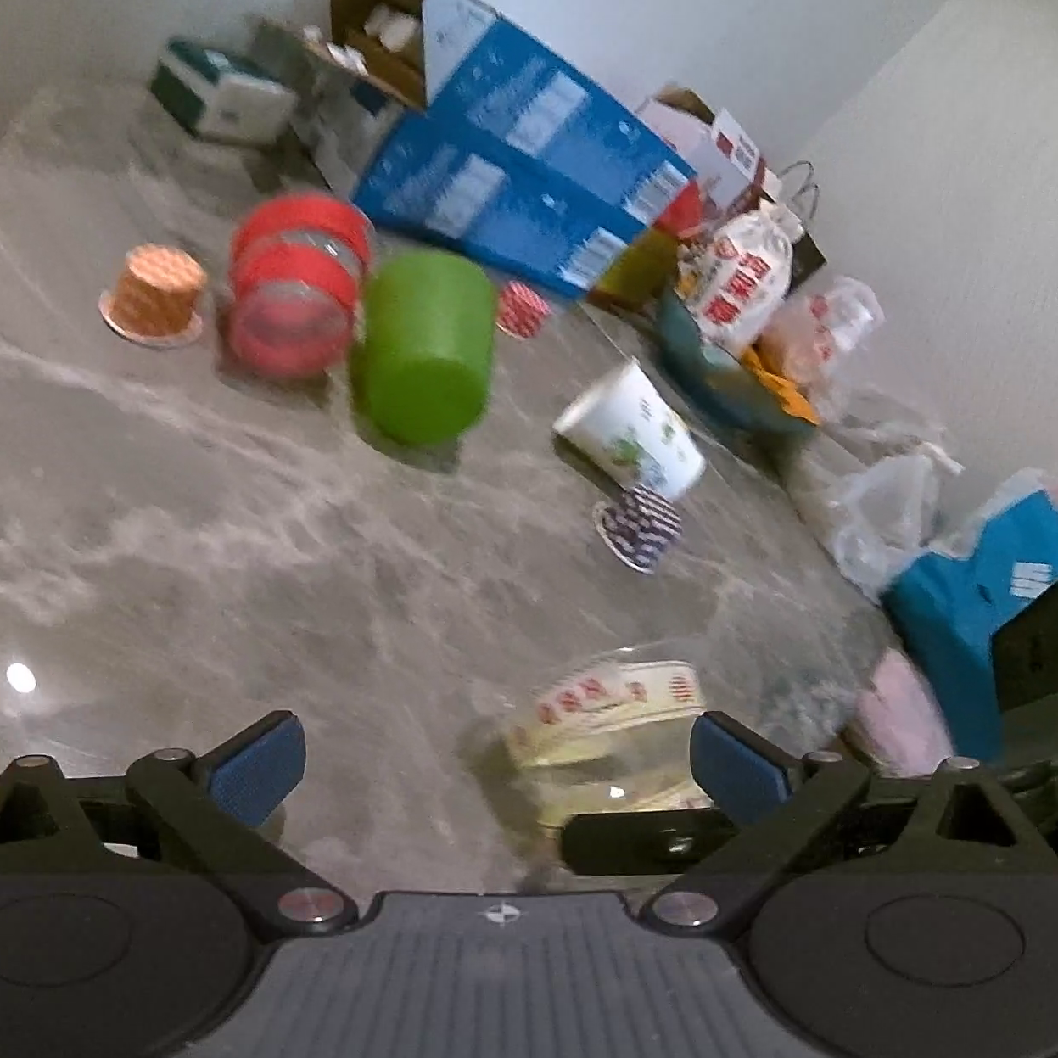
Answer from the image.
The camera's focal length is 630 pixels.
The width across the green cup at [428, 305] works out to 0.06 m.
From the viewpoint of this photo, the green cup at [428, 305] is 0.27 m away.
